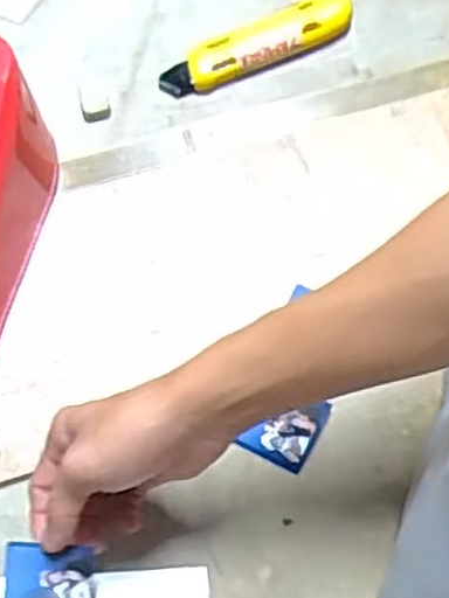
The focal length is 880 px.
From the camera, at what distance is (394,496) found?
530mm

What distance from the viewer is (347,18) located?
2.174ft

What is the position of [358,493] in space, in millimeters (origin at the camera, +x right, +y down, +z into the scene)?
(83, 121, 530)

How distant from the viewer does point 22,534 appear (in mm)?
512

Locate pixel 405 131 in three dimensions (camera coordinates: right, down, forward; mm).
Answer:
(127, -116, 633)

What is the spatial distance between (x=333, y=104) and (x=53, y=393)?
0.284 m

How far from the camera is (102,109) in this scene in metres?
0.639

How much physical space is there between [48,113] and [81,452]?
287mm

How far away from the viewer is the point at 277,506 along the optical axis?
20.63 inches

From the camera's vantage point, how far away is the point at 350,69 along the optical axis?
655 millimetres

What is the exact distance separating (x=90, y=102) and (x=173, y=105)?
0.058 metres

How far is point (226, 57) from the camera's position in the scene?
64.4cm

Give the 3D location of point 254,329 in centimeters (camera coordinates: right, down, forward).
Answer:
(1.4, 1.6, 42.3)

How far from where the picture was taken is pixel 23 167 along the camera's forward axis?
0.601 metres

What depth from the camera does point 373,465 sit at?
0.537 m

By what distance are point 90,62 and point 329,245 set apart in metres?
0.219
